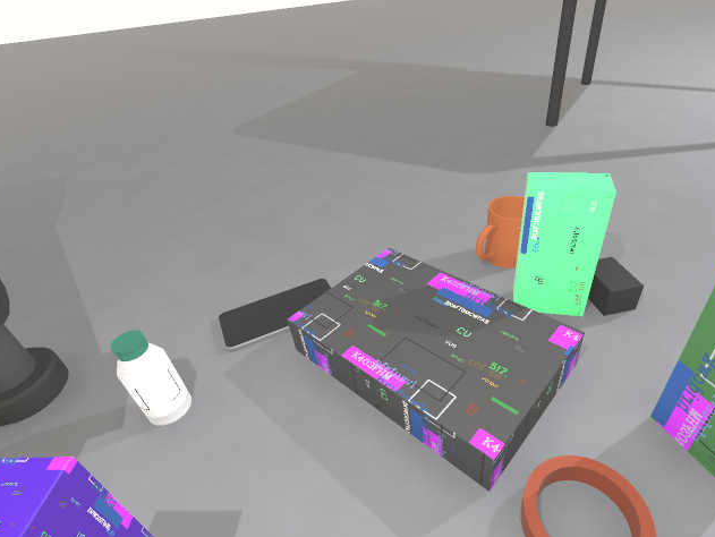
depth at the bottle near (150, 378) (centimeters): 44
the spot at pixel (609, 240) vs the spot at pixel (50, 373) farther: spot at pixel (609, 240)
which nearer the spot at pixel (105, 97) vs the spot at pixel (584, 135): spot at pixel (584, 135)
